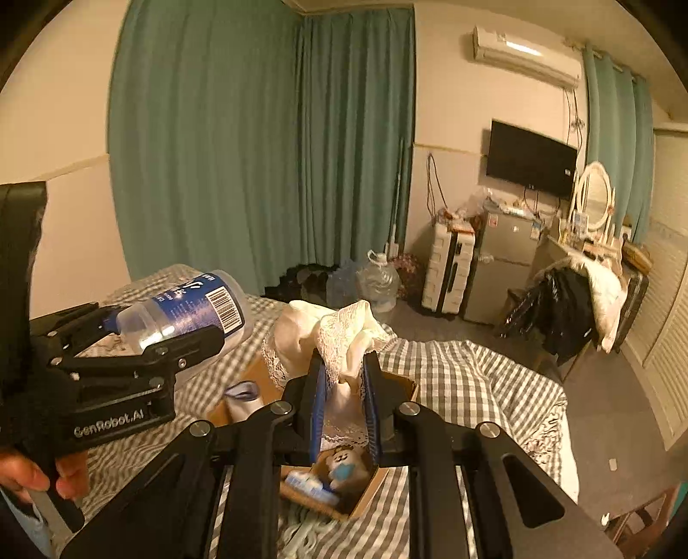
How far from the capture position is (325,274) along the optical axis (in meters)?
2.253

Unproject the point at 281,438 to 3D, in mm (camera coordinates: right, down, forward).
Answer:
(-18, 44, 68)

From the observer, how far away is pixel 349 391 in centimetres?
10.9

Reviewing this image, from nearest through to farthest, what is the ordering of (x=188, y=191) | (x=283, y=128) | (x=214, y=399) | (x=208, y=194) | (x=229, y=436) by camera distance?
(x=229, y=436) → (x=214, y=399) → (x=188, y=191) → (x=208, y=194) → (x=283, y=128)

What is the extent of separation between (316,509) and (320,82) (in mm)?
2429

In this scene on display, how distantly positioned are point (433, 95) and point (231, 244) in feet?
5.784

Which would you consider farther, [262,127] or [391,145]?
[391,145]

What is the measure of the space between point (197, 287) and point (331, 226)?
215.0 centimetres

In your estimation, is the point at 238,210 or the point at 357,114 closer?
the point at 238,210

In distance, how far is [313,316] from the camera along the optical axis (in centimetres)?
13.2

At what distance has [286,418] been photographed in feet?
0.241

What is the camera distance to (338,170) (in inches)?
79.45

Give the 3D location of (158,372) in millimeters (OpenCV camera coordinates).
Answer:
(-90, 41, 102)

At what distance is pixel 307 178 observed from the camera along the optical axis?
2.073 metres

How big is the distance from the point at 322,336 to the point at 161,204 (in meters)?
1.198

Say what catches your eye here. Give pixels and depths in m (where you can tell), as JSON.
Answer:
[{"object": "cardboard box", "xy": [366, 495], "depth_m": 0.206}, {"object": "tissue pack", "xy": [303, 480], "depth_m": 0.263}, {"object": "white sock", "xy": [243, 398], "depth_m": 0.291}, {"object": "white lace cloth", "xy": [336, 336]}, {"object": "small toy", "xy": [344, 465], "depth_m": 0.278}, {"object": "checked bed", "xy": [465, 379], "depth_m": 0.350}]

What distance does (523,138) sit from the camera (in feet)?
4.329

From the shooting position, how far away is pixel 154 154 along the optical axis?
806 mm
